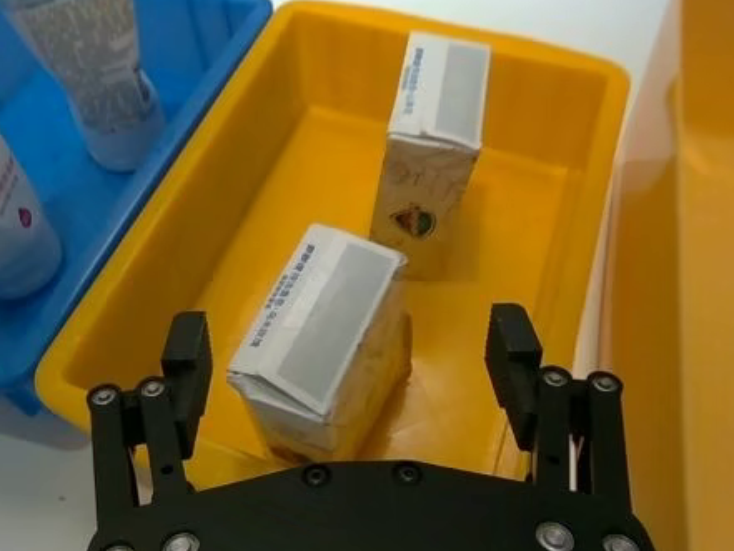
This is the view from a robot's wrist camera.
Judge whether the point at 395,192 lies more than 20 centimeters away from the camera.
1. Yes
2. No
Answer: 1.
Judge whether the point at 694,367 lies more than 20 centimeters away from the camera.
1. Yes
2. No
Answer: 1.
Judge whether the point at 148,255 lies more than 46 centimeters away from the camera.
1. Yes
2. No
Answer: 2.
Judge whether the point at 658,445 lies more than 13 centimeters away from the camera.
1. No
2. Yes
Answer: 2.
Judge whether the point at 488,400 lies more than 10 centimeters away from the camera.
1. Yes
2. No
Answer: 1.
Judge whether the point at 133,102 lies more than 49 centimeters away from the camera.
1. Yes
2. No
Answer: 2.
